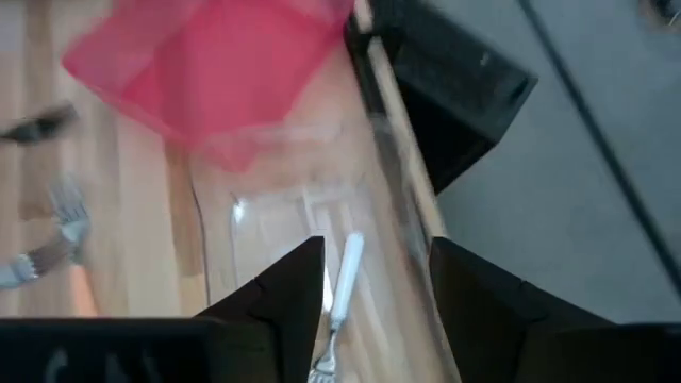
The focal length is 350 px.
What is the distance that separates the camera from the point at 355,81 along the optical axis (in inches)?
16.54

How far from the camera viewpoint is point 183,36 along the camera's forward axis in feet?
1.332

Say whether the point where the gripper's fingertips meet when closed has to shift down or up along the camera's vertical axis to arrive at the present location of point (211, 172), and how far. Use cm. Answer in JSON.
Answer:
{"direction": "up", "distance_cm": 4.0}

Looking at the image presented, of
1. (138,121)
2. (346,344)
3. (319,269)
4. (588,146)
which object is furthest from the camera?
(588,146)

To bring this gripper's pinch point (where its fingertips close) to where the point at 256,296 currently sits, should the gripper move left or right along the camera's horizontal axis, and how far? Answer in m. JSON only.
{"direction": "left", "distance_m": 0.028}

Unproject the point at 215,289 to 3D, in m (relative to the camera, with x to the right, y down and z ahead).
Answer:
(-0.122, 0.091, 0.323)

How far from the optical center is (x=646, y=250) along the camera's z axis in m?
1.353

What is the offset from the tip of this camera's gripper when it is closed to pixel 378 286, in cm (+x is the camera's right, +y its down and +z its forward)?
(2.3, 7.5, 23.5)

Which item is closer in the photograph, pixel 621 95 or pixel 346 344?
pixel 346 344

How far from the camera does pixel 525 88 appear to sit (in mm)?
807

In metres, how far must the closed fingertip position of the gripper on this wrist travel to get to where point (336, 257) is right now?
0.244

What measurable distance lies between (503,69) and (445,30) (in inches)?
6.68

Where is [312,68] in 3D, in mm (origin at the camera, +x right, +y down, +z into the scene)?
(-40, -151, 417)

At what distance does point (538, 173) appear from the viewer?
1.407 m

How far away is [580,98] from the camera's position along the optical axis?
5.196ft

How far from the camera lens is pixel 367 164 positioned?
0.387m

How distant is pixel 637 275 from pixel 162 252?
165.1 cm

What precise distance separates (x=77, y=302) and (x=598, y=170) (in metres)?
1.762

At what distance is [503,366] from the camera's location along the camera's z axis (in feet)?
0.215

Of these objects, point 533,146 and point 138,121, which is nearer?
point 138,121

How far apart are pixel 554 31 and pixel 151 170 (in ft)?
6.586

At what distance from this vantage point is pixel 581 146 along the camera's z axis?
4.881ft

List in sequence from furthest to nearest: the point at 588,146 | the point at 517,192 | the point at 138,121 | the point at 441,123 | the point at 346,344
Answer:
the point at 588,146 → the point at 517,192 → the point at 441,123 → the point at 138,121 → the point at 346,344

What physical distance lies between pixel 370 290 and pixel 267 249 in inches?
4.34

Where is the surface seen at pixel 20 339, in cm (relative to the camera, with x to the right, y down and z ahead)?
(-3.2, 1.5, 3.4)

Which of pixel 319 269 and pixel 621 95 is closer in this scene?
pixel 319 269

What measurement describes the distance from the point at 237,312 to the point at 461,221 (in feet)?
4.275
